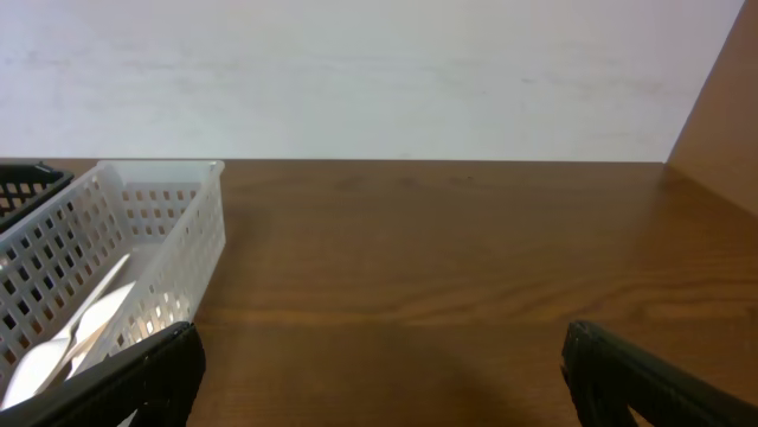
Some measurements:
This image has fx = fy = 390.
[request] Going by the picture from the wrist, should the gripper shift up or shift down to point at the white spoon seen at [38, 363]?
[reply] down
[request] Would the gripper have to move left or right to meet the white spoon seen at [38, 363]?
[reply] left
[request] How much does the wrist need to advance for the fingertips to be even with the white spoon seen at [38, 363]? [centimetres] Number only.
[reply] 12.4
